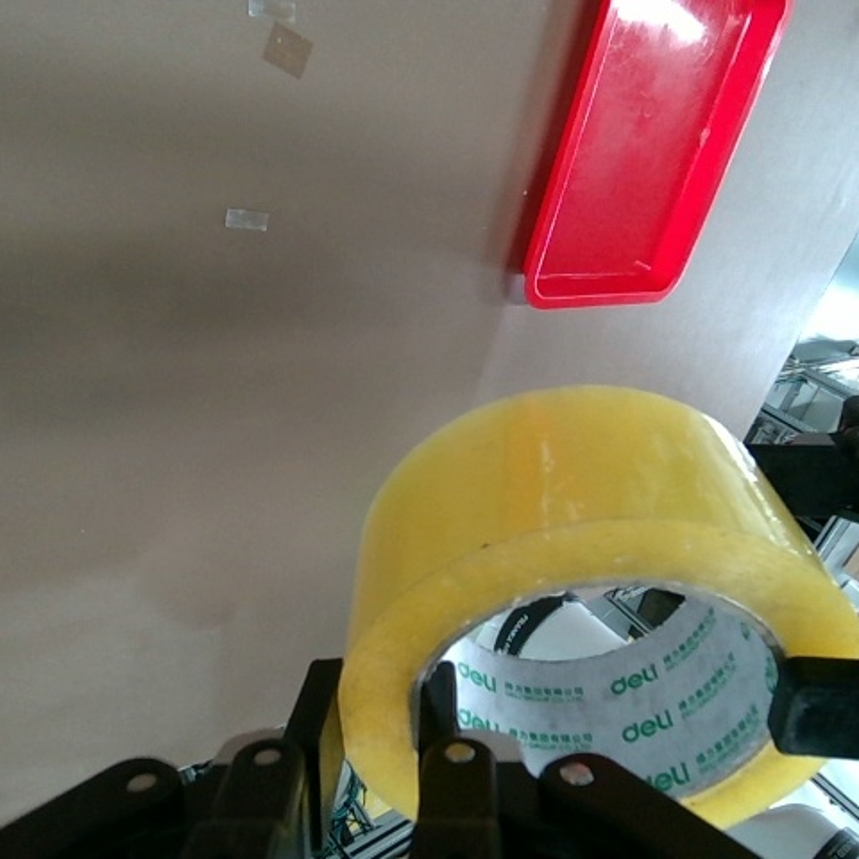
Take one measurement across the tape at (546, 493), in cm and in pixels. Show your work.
Real span ≈ 9.4 cm
Opposite edges: (354, 596), (853, 613)
Span in pixels = √((853 - 354)² + (613 - 596)²) = 499 px
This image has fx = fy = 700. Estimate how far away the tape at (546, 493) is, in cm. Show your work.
Depth = focal length · real span / span in pixels = 700 · 9.4 / 499 = 13.2 cm
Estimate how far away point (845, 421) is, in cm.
25.0
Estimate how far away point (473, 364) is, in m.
0.732
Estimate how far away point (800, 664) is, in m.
0.134
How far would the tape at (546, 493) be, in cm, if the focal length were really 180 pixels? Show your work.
Depth = focal length · real span / span in pixels = 180 · 9.4 / 499 = 3.4 cm
